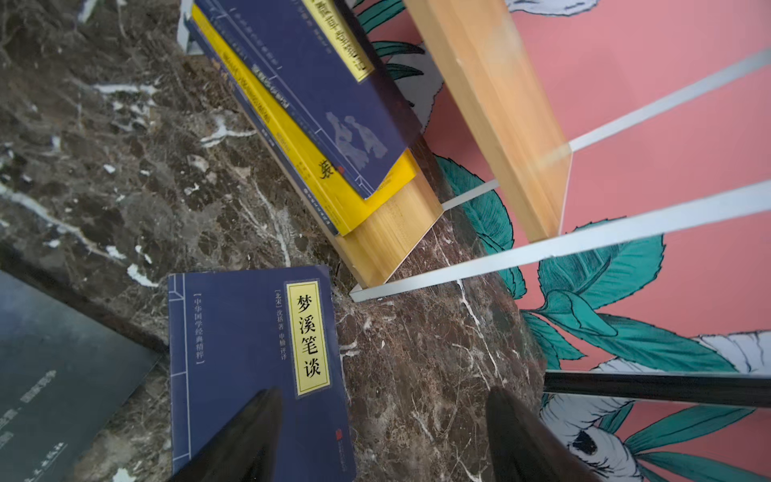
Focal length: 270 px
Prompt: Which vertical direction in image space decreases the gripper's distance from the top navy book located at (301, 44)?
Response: up

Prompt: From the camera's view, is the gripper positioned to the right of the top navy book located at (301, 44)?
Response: yes

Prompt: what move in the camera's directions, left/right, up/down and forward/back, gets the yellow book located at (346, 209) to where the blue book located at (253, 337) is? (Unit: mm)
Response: 74 mm left, 104 mm down, 32 mm back

